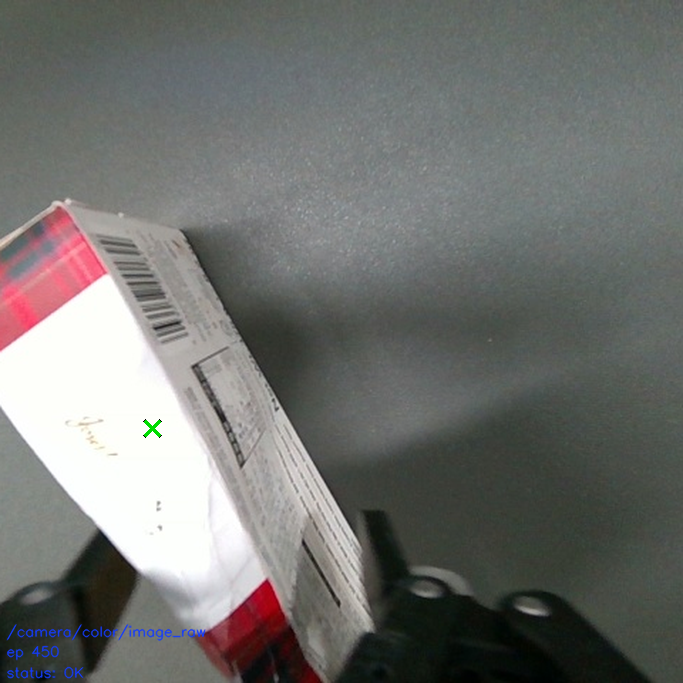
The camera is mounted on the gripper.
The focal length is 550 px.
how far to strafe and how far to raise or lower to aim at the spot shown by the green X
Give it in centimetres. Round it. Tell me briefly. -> 1 cm left and 4 cm up, then it's aligned.
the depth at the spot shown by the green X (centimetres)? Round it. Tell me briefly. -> About 11 cm from the camera.
